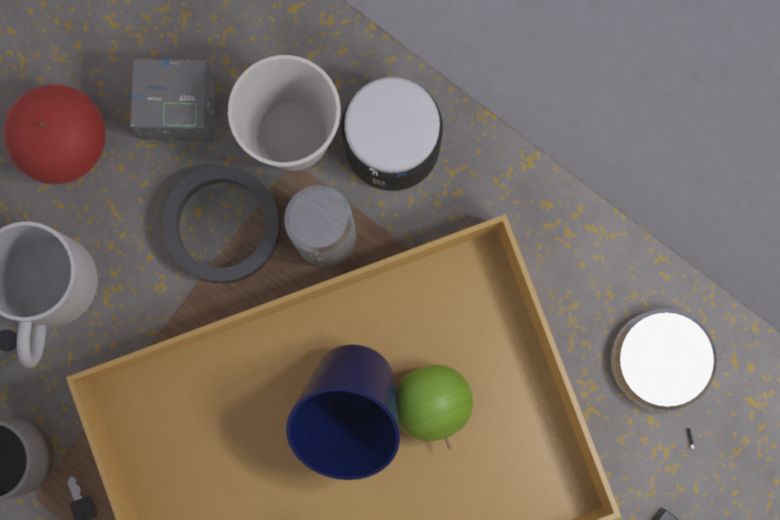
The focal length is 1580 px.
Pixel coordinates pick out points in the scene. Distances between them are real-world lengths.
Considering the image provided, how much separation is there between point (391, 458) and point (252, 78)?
1.065 ft

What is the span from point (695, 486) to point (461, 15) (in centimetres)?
86.3

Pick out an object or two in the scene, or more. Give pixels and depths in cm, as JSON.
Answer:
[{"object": "jar", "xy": [392, 133], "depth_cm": 126.5}]

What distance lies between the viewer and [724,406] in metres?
1.349

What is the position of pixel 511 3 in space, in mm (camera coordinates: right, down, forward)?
(155, -328, 2024)

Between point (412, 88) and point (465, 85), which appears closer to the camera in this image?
point (412, 88)

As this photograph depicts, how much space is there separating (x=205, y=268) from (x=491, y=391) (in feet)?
0.866

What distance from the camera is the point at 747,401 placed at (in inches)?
53.12

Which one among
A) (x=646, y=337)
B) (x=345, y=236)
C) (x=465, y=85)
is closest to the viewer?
(x=345, y=236)

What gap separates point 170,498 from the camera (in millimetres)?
1341

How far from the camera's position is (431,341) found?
4.435 ft

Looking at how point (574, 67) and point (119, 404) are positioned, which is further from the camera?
point (574, 67)

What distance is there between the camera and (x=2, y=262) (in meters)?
1.332

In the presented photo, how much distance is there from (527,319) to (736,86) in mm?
784

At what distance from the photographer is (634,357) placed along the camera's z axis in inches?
51.89

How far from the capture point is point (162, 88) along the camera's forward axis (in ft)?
4.287

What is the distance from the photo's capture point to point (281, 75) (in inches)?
51.10

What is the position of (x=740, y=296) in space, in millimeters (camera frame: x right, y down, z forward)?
(441, 45, 1990)
